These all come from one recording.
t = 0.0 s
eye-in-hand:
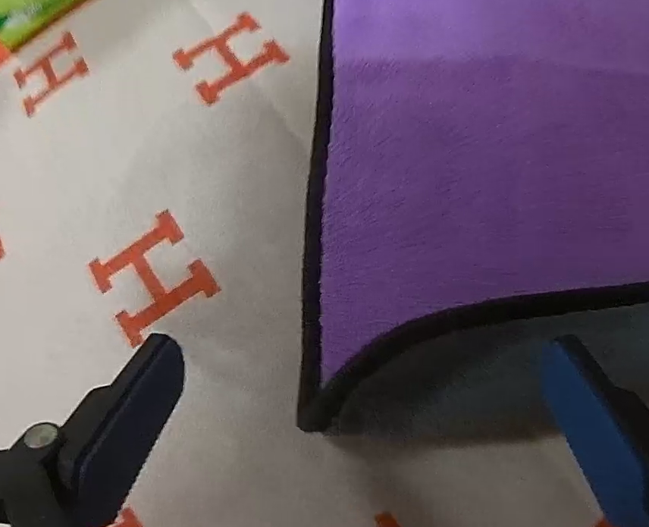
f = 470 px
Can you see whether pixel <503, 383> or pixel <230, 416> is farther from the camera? Pixel <230, 416> is further.
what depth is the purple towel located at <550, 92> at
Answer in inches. That's 7.3 inches.
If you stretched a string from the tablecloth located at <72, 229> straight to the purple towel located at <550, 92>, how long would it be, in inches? Approximately 9.1 inches.
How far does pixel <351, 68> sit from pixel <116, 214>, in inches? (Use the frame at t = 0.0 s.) That's roughly 4.9 inches.
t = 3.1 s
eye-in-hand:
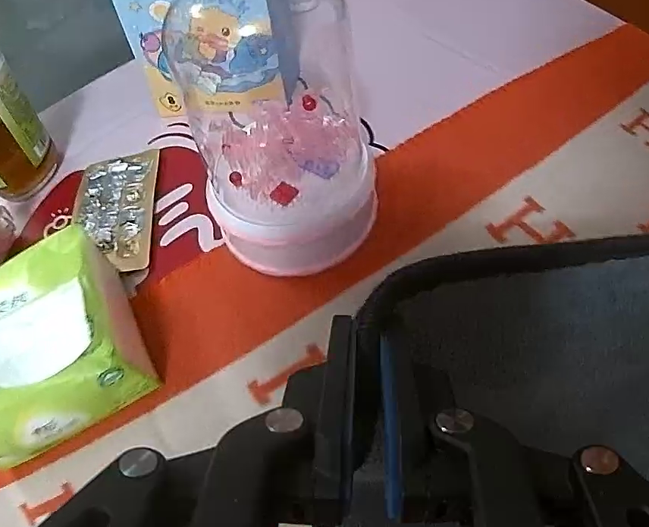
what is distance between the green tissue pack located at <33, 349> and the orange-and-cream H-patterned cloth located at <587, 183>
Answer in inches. They're about 14.6 inches apart.
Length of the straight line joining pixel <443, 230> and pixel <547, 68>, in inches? Roughly 8.8 inches.
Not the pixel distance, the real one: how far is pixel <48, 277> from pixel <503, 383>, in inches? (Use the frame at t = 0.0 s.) 7.8 inches or so.
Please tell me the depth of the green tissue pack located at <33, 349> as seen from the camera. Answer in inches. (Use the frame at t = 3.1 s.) Depth: 8.0 inches.
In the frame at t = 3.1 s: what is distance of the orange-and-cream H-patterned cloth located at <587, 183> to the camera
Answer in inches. 11.8 inches from the camera.
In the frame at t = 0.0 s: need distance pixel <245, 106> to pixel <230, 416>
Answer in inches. roughly 5.3 inches
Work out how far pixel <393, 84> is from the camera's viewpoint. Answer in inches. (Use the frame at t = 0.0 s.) About 7.6 inches from the camera.
